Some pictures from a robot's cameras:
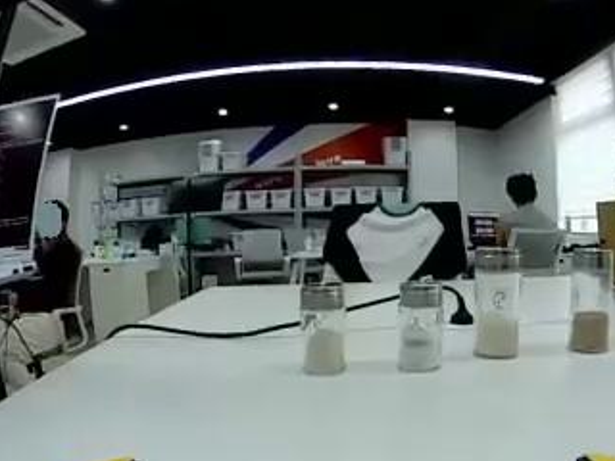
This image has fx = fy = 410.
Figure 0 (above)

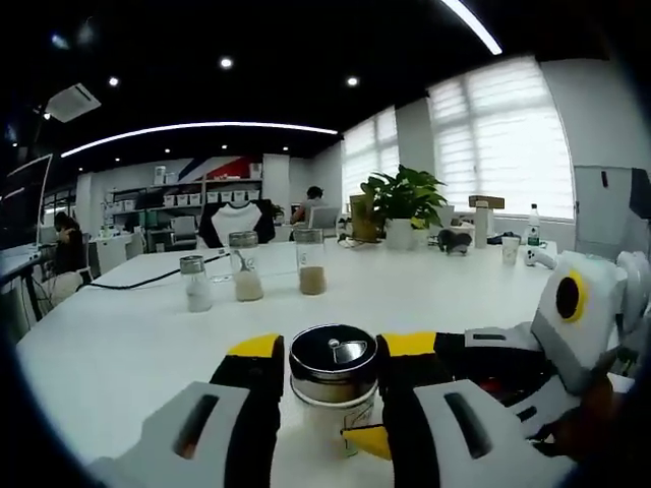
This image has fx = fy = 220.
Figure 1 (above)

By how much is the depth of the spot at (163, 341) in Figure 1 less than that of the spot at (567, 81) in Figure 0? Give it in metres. 3.23
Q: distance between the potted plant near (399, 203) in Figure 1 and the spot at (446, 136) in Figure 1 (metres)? 2.04
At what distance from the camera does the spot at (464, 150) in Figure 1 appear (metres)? 1.95
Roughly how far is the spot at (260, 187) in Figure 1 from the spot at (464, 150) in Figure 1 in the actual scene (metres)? 4.30
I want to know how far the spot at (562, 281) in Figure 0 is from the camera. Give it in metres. 1.02
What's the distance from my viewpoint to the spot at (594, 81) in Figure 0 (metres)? 2.94
